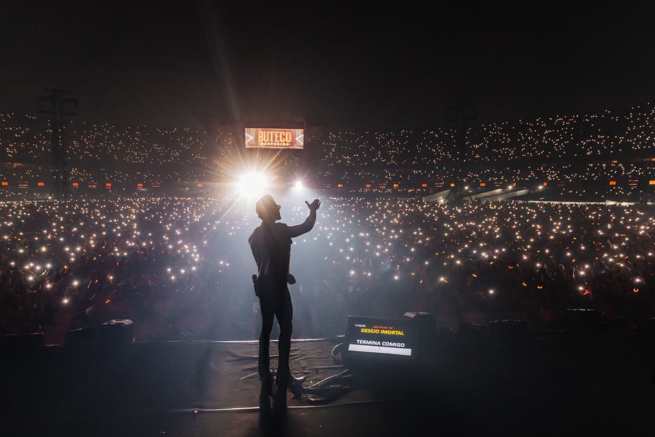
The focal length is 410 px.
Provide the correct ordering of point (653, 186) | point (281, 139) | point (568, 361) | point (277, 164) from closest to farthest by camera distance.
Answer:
point (568, 361)
point (281, 139)
point (277, 164)
point (653, 186)

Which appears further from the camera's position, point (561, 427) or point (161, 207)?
point (161, 207)

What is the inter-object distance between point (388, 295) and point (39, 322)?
7.51 metres

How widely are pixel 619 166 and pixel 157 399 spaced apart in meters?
59.2

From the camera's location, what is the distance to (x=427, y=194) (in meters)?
50.6

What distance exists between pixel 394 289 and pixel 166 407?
768cm

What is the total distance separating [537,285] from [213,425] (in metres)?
9.56

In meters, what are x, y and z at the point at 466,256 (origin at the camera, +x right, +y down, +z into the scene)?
(4.58, 1.24, 13.66)

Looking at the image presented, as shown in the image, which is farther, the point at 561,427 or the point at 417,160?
the point at 417,160

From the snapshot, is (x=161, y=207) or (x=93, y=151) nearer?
(x=161, y=207)

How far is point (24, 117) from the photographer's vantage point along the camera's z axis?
1992 inches

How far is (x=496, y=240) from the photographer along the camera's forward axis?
18.3 meters

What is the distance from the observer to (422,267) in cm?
1238

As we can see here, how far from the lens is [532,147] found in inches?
2345

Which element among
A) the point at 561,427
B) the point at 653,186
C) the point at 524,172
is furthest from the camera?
the point at 524,172

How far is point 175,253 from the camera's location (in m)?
13.7

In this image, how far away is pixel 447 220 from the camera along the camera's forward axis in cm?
2546

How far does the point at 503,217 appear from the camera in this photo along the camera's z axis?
27.7m

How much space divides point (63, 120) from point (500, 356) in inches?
1250

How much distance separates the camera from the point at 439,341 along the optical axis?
5.66 m

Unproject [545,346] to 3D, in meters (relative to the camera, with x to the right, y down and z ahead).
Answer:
(2.89, 1.69, 5.49)

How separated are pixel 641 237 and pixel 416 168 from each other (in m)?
38.9

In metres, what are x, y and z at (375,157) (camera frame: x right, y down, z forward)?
(7.09, -8.99, 61.11)
